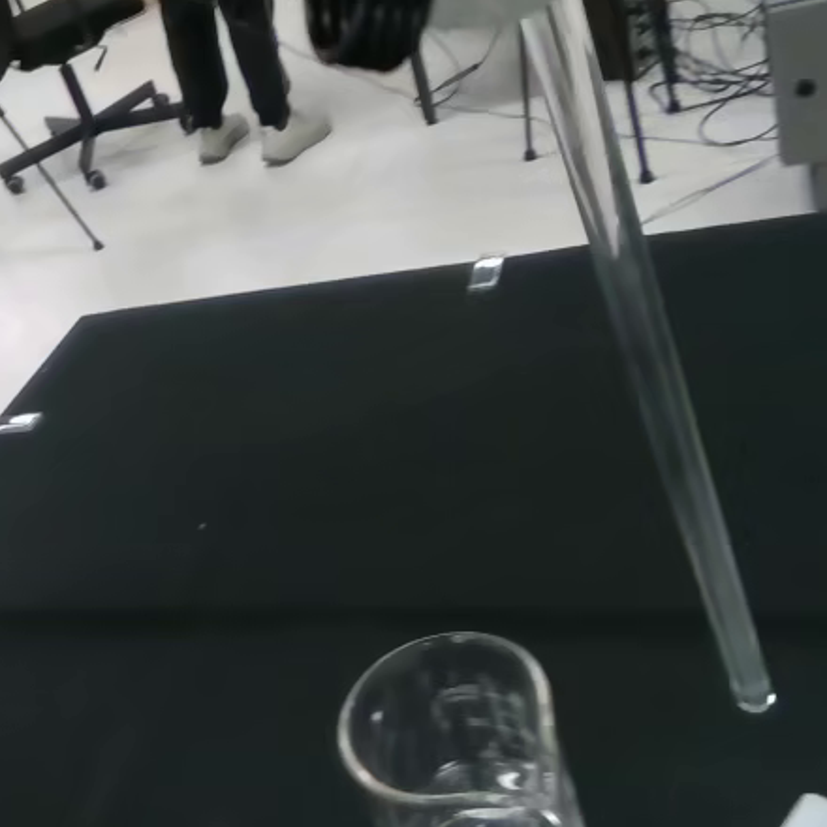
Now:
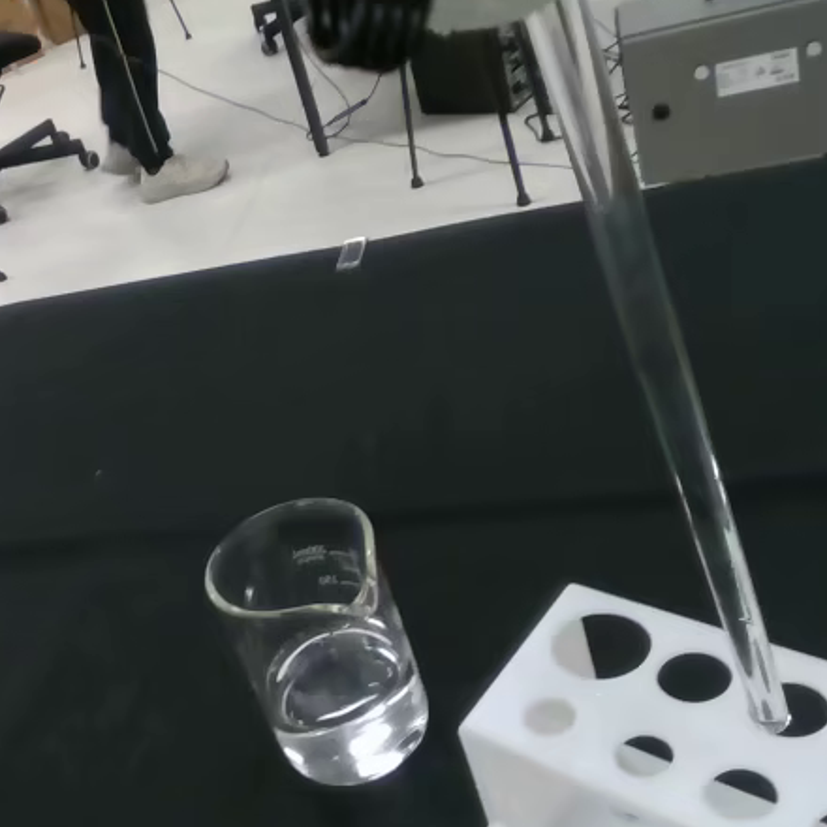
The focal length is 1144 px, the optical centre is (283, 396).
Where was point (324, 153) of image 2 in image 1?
[432, 121]
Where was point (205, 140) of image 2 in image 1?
[308, 107]
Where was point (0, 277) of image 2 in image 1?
[97, 245]
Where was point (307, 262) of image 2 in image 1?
[434, 277]
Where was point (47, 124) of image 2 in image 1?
[148, 86]
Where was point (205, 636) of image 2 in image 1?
[324, 749]
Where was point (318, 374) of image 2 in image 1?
[450, 421]
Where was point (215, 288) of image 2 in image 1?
[330, 306]
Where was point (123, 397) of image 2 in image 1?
[229, 432]
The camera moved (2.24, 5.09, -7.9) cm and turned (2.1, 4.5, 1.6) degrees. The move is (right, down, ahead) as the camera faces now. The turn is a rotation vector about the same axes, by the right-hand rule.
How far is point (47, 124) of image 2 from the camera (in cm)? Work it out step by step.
Match in image 1: (148, 86)
Lens distortion: small
With the camera's turn undone = (148, 86) rotated by (-2.1, -4.5, -1.6) degrees = (49, 132)
Disparity in y = 132 − 124 = 8 px, too small to triangulate
Depth ≈ 400.6 cm
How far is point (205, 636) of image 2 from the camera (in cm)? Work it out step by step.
Match in image 1: (324, 749)
Lens distortion: small
With the camera's turn undone = (324, 749) rotated by (-2.1, -4.5, -1.6) degrees = (245, 795)
Disparity in y = 795 − 636 = 159 px
Pixels from centre = 795 − 396 = 399 px
Depth = (focal length × move down − pixels from centre × move ahead) ÷ disparity = (1144 × 5.09 − 399 × (-7.9)) ÷ 159 = (5822.96 − (-3152.1)) ÷ 159 = 8975.06 ÷ 159 = 56.4 cm
